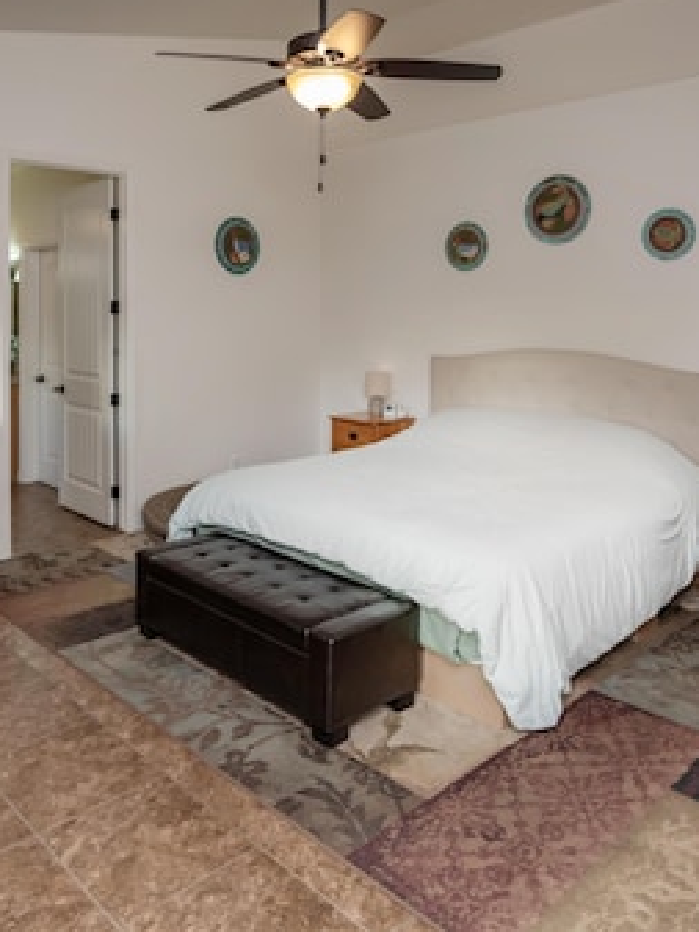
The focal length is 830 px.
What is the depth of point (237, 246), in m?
5.910
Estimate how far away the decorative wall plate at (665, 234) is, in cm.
442.0
